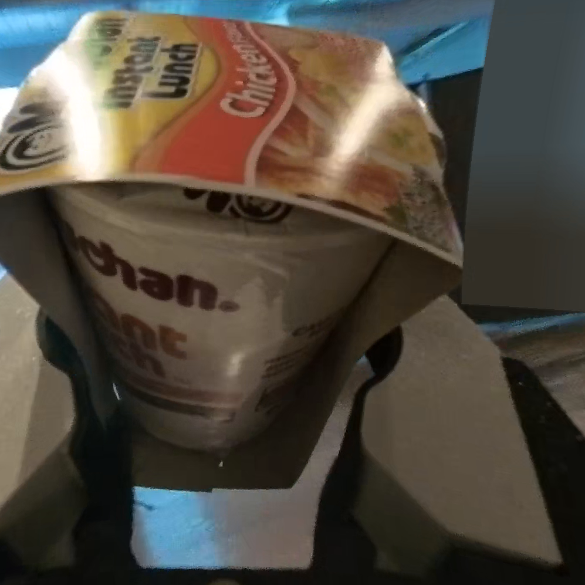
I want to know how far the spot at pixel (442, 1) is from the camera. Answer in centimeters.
425.4 centimeters.
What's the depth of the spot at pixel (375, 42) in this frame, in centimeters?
10.4 centimeters.
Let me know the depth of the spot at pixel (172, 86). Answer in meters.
0.074 meters.
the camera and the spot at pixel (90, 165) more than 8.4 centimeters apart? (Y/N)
N.
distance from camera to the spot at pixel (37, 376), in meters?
0.077 meters.
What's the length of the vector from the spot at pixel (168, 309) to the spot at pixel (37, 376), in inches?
1.0 inches.
